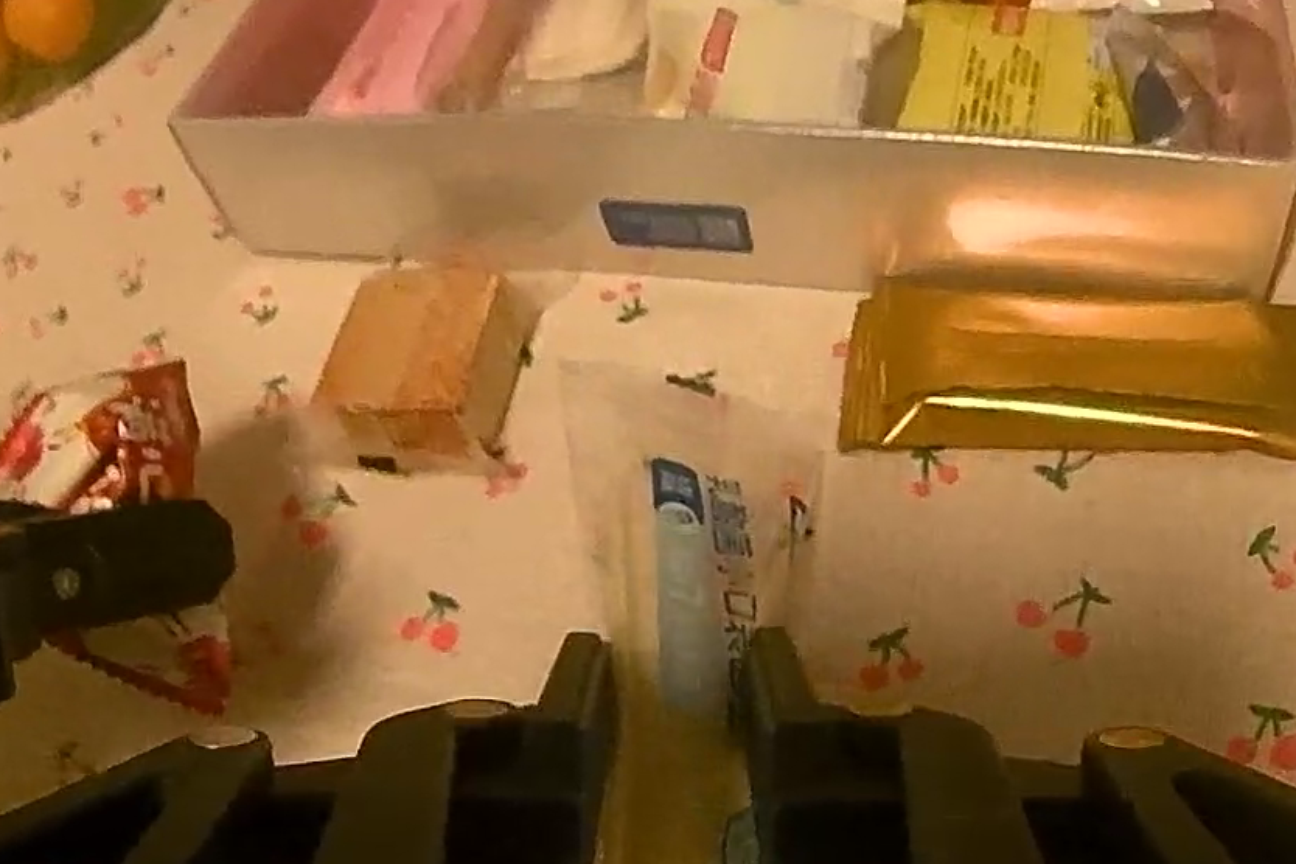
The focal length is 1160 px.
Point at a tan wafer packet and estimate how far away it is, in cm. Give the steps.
Location: (420, 365)
Edge pixels: (394, 471), (453, 264)
Size in pixels = √((453 - 394)² + (471 - 264)²) = 215 px
True size ≈ 4.6 cm
Depth = focal length × true size / size in pixels = 1160 × 4.6 / 215 = 24.8 cm
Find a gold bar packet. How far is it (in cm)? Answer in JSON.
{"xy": [1108, 376], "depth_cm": 20.8}
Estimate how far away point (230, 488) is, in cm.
25.0
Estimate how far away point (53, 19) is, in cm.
36.6
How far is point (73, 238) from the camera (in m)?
0.323
